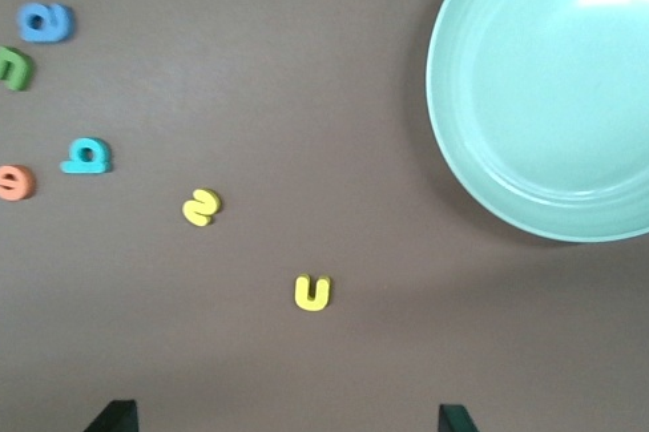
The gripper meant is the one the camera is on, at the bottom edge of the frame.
**Tell me whether the blue plate located at (x=587, y=65) is left or right of the end effector.**
right

**Up or down relative to the camera picture to get the arm pointing at the blue plate located at (x=587, y=65)?**
up

